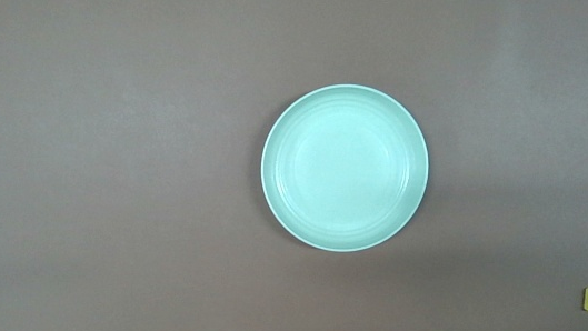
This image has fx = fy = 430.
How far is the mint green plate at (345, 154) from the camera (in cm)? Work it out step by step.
Actual size ~ 19.9 cm
Edge pixels: (344, 84), (344, 251)
Size in pixels = 251 - 84 = 167 px
Distance from the camera = focal length * actual size / size in pixels = 430 * 19.9 / 167 = 51.2 cm
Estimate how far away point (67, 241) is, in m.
0.563
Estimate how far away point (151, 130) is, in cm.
53.8
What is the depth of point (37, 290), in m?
0.575
